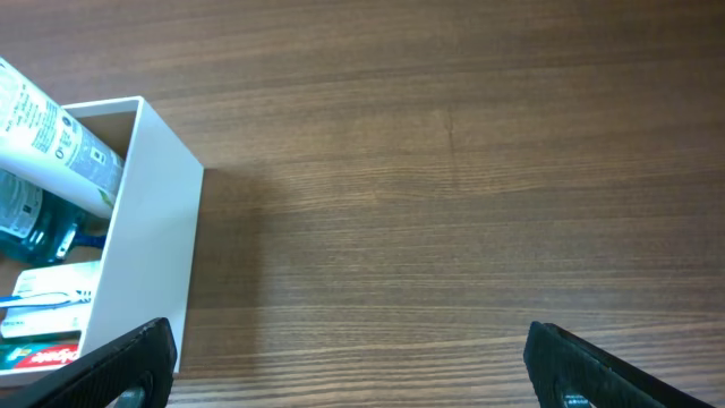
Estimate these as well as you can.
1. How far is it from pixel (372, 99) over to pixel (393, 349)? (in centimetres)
Looks like 24.4 cm.
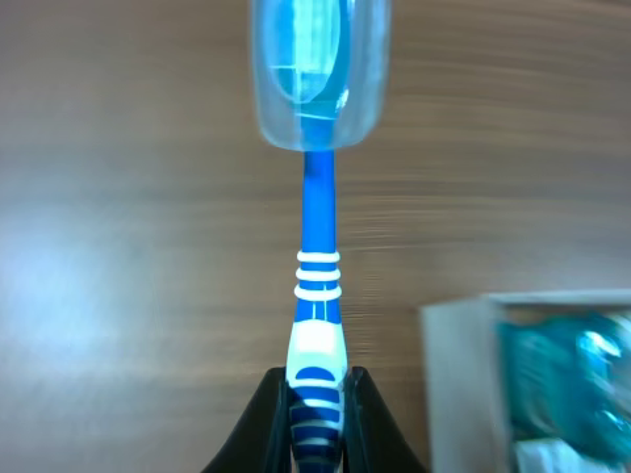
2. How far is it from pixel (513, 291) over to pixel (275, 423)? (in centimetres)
Looks like 32.7 cm.
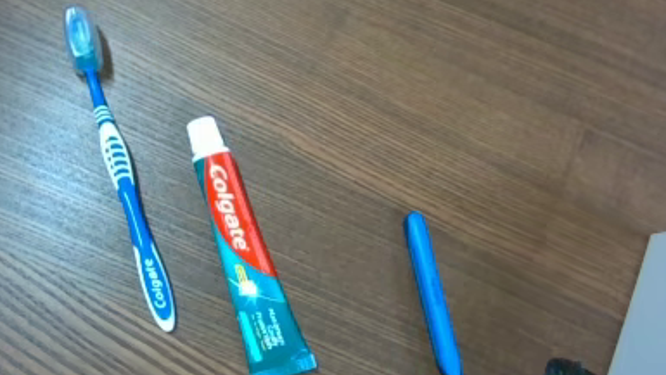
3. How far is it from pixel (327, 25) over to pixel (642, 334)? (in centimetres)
Looks like 24.7 cm.
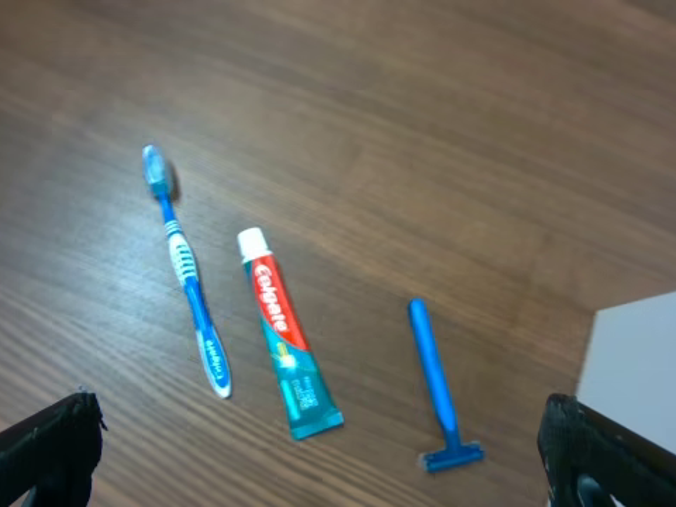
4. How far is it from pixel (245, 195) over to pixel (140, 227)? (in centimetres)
Looks like 8.1 cm.
